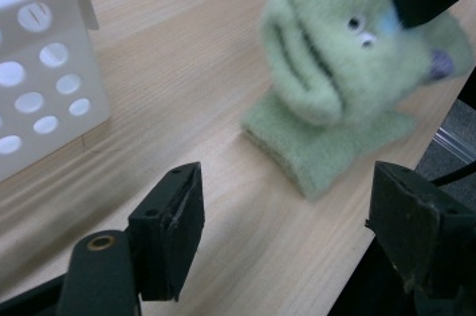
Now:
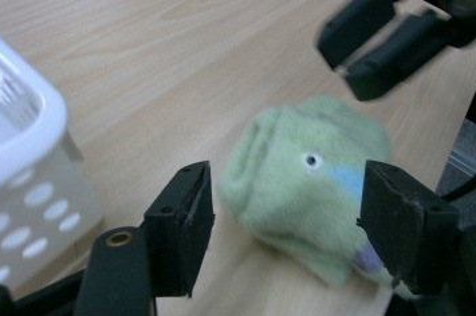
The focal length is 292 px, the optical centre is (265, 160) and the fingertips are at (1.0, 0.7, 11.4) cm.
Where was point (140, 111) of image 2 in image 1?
[149, 30]
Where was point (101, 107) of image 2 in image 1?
[111, 21]
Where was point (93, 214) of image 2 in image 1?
[102, 110]
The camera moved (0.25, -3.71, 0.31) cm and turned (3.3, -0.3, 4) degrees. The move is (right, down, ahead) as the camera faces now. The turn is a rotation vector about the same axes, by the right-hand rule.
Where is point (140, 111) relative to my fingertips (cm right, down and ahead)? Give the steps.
In image 1: (149, 30)
Lens distortion: small
With the camera's turn undone = (149, 30) rotated by (-3.3, 0.3, -4) degrees = (145, 58)
Shift in y = 58 − 111 = -53 px
Pixels from centre = 58 − 160 = -102 px
Depth = (focal length × move down − pixels from centre × move ahead) ÷ shift = (292 × (-3.71) − (-102) × 0.31) ÷ (-53) = (-1083.32 − (-31.62)) ÷ (-53) = -1051.7 ÷ (-53) = 19.8 cm
Right of the camera = (x − centre x) × depth ÷ focal length = (140 − 265) × 19.8 ÷ 292 = -8.5 cm
Down from the camera = (y − centre y) × depth ÷ focal length = (111 − 160) × 19.8 ÷ 292 = -3.3 cm
Offset = (right, down, depth) − fingertips = (-8.5, -3.3, 19.8) − (1.0, 0.7, 11.4) = (-9.5, -4.0, 8.4) cm
Between the fingers? no
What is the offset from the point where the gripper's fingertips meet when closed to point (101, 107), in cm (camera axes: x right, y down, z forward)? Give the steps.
In image 1: (111, 21)
Lens distortion: small
With the camera's turn undone = (111, 21) rotated by (-3.3, 0.3, -4) degrees = (108, 52)
Shift in y = 52 − 107 = -55 px
Pixels from centre = 52 − 160 = -108 px
Depth = (focal length × move down − pixels from centre × move ahead) ÷ shift = (292 × (-3.71) − (-108) × 0.31) ÷ (-55) = (-1083.32 − (-33.48)) ÷ (-55) = -1049.84 ÷ (-55) = 19.1 cm
Right of the camera = (x − centre x) × depth ÷ focal length = (101 − 265) × 19.1 ÷ 292 = -10.7 cm
Down from the camera = (y − centre y) × depth ÷ focal length = (107 − 160) × 19.1 ÷ 292 = -3.5 cm
Offset = (right, down, depth) − fingertips = (-10.7, -3.5, 19.1) − (1.0, 0.7, 11.4) = (-11.7, -4.2, 7.7) cm
Between the fingers? no
